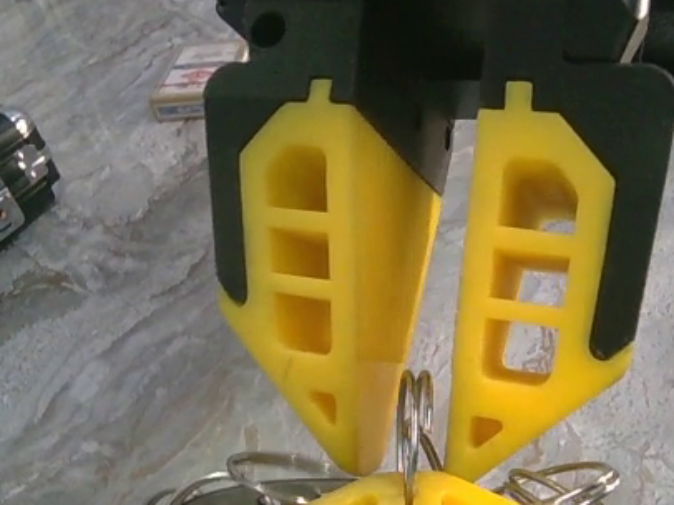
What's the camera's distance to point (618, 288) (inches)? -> 3.4 in
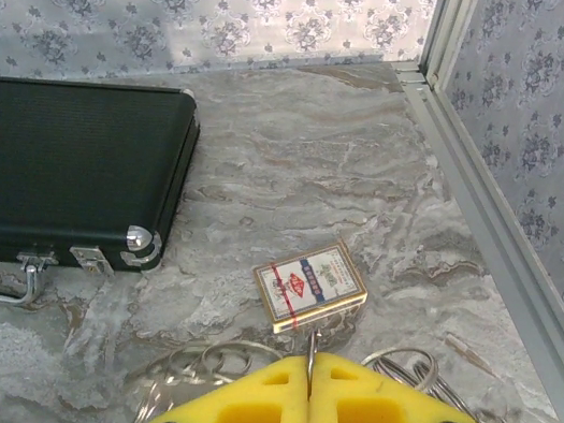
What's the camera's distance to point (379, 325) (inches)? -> 14.5 in
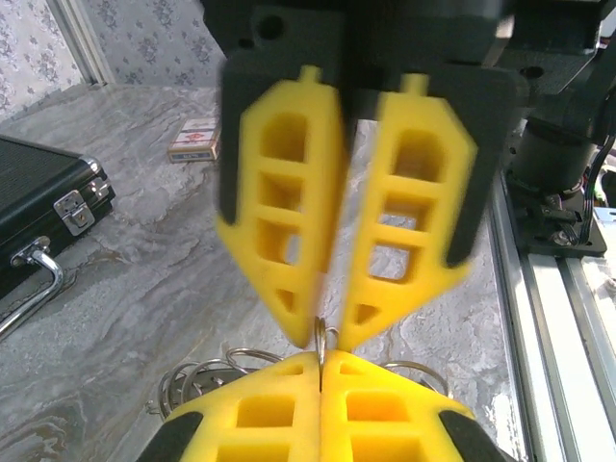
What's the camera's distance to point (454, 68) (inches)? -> 2.9 in
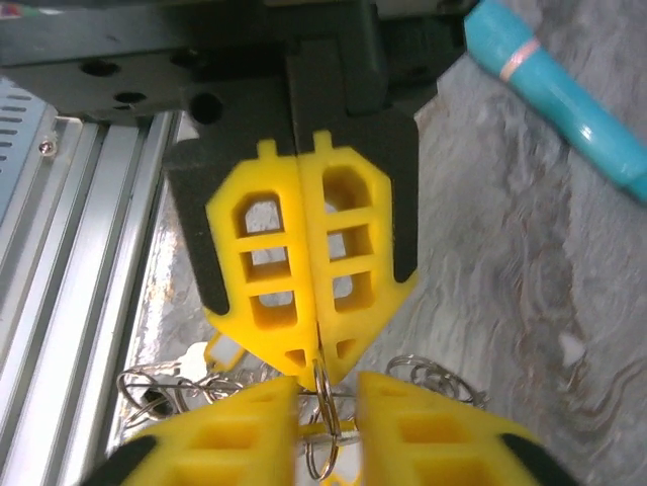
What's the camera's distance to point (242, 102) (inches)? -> 3.0 in
